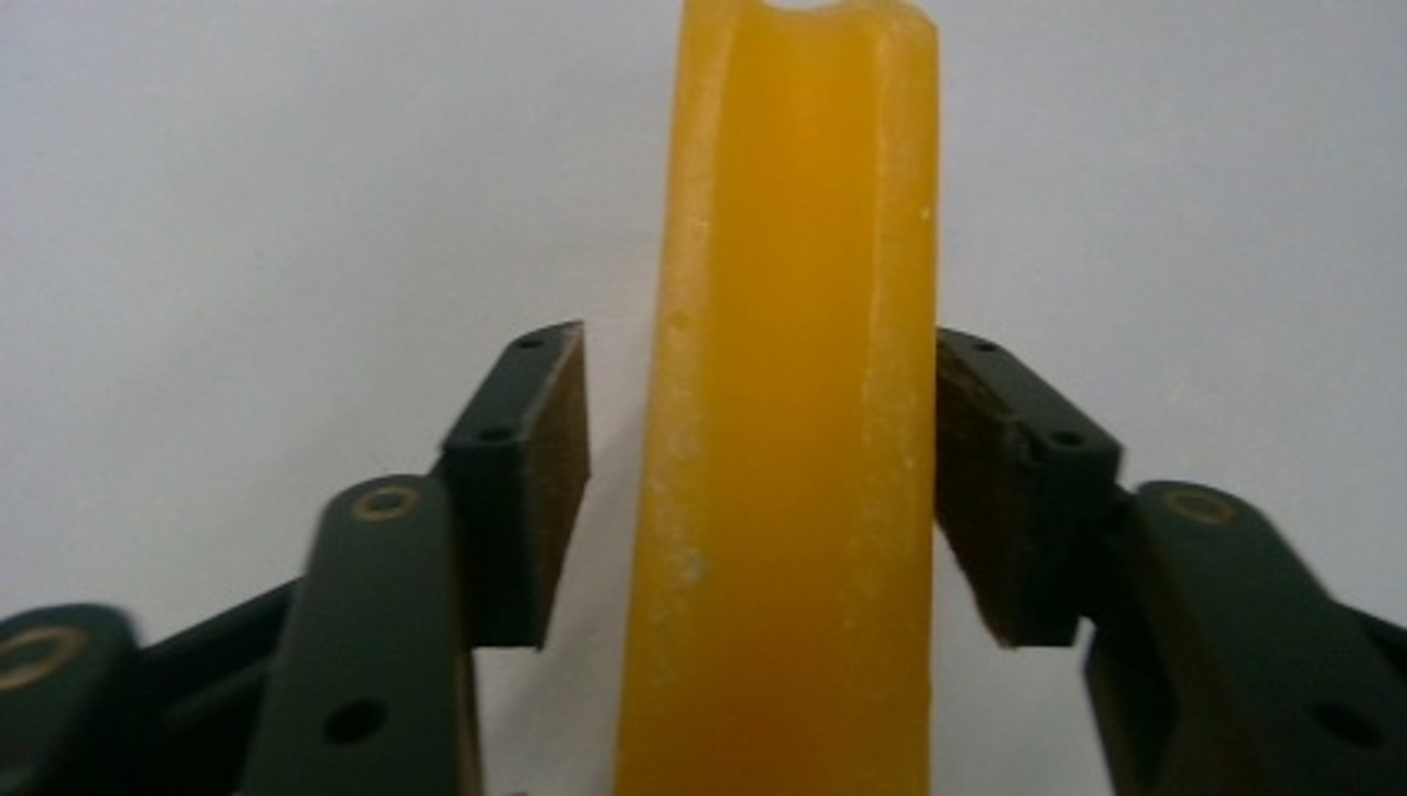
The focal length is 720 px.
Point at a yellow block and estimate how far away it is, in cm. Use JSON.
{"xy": [774, 704], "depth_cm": 7.3}
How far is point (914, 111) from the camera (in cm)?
9.1
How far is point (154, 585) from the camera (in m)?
0.129
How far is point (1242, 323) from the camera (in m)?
0.149
